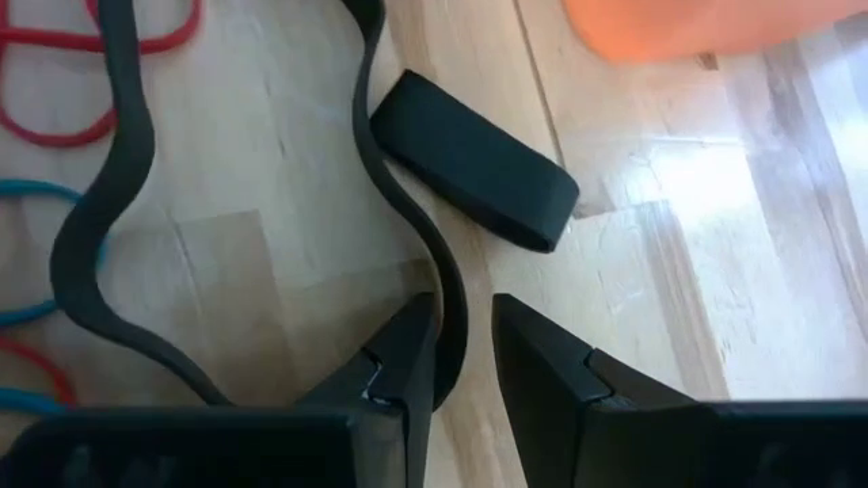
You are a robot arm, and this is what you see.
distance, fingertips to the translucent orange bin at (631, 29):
3.9 in
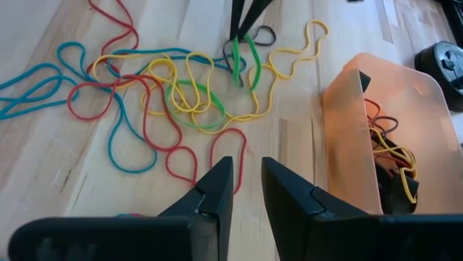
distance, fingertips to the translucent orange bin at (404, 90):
11.6 in
